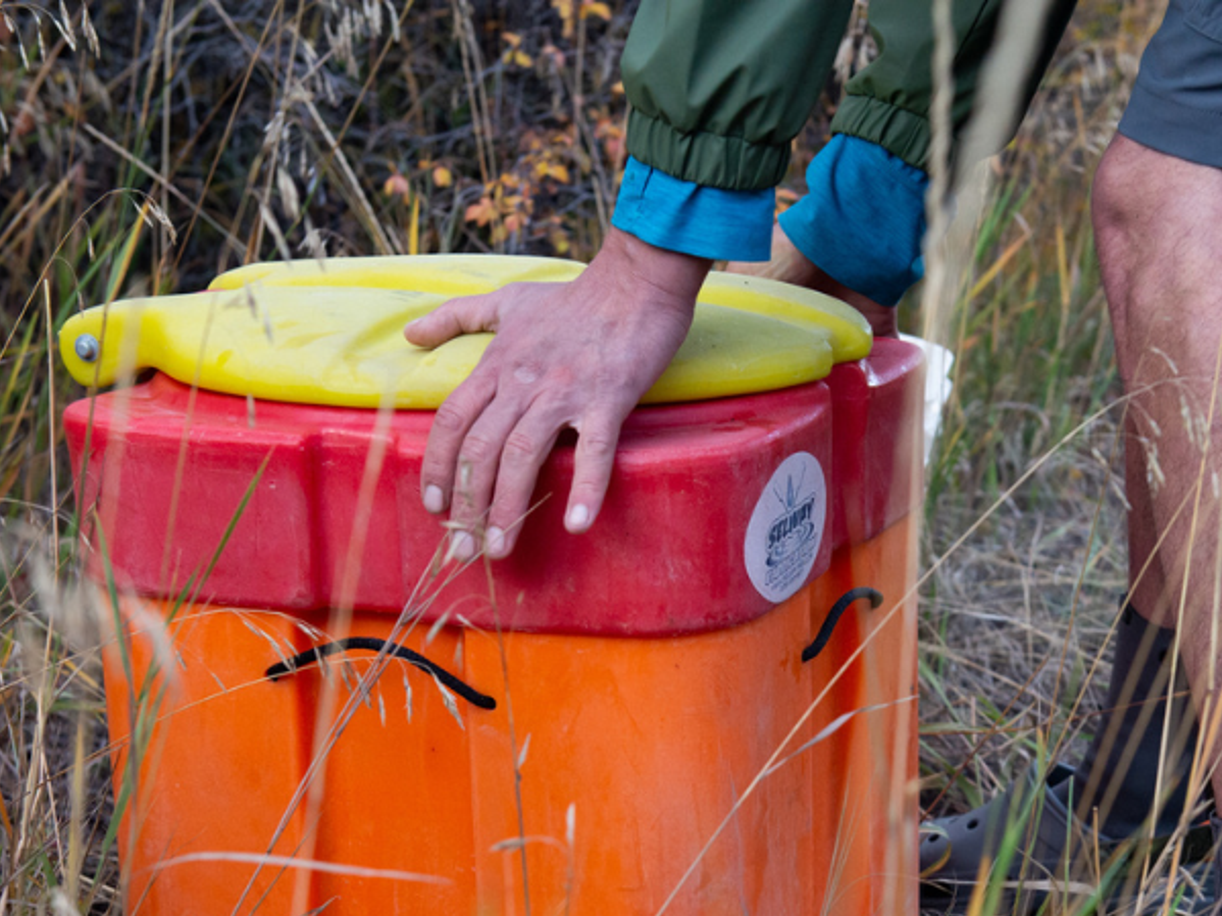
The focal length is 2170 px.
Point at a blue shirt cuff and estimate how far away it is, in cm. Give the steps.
Position in the image: (861, 219)
Edges: (833, 135), (892, 304)
Size in pixels = sqrt((892 - 833)^2 + (304 - 135)^2) = 179 px
True size ≈ 11.0 cm
Depth = focal length * true size / size in pixels = 2170 * 11.0 / 179 = 133.4 cm
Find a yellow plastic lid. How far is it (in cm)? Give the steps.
Position in the image: (374, 351)
Edges: (62, 333), (870, 333)
Size in pixels = 870 - 62 = 808 px
True size ≈ 40.2 cm
Depth = focal length * true size / size in pixels = 2170 * 40.2 / 808 = 108.0 cm
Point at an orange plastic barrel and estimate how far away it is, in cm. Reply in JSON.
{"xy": [502, 725], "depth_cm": 106.5}
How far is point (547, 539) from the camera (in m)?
1.02
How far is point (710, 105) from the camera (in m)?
1.04
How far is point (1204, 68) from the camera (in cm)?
112.0
